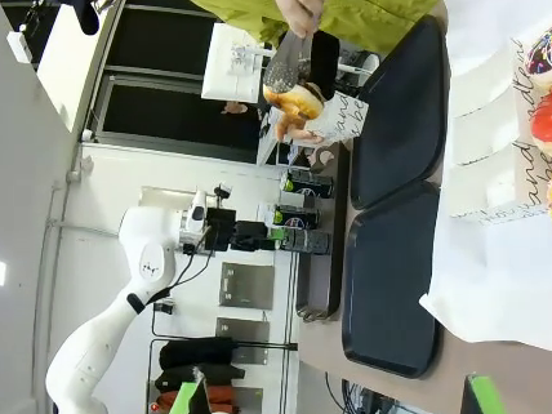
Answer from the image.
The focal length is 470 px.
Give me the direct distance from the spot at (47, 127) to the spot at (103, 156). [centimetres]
roughly 97 centimetres
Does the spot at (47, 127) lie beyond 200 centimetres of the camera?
yep
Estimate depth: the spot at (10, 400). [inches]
roughly 99 inches
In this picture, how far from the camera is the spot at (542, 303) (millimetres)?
roughly 339 millimetres
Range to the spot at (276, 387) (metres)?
roughly 3.62 metres
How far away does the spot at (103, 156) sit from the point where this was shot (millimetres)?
roughly 4032 millimetres
